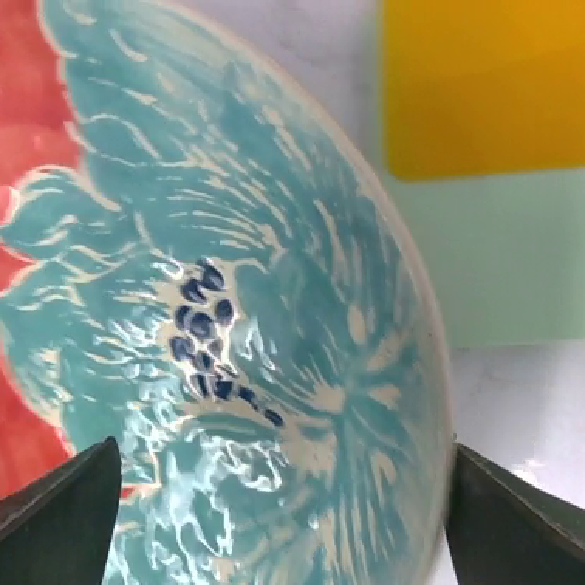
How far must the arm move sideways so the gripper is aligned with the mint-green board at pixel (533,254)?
To line the gripper up with the mint-green board, it needs to move 7.0cm right.

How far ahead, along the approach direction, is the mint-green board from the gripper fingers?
The along-axis distance from the fingertips to the mint-green board works out to 5.0cm.

